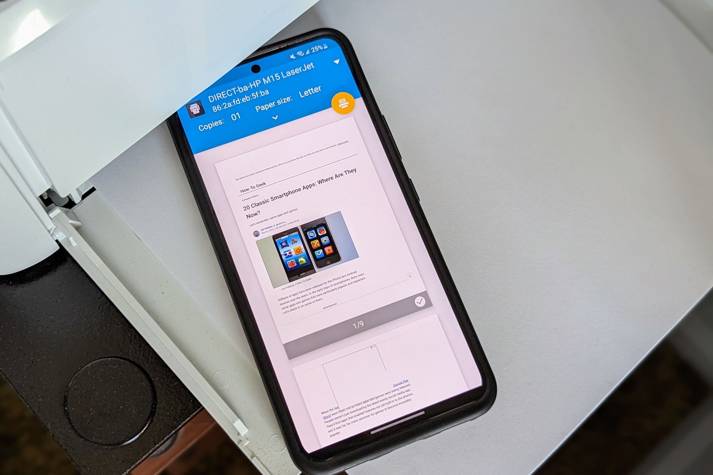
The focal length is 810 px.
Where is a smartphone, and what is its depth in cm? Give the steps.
Position in the image: (385, 254)
Endpoints: (254, 55), (398, 446)
Span in pixels = √((398 - 254)² + (446 - 55)²) = 417 px
Physical span ≈ 15.6 cm
Depth = focal length × physical span / span in pixels = 810 × 15.6 / 417 = 30.3 cm
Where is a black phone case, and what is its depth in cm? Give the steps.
Position in the image: (250, 323)
Endpoints: (260, 51), (394, 448)
Span in pixels = √((394 - 260)² + (448 - 51)²) = 419 px
Physical span ≈ 15.4 cm
Depth = focal length × physical span / span in pixels = 810 × 15.4 / 419 = 29.8 cm
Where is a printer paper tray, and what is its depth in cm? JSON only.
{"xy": [178, 332], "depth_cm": 30.2}
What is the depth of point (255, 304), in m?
0.30
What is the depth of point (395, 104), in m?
0.33
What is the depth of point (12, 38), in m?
0.21
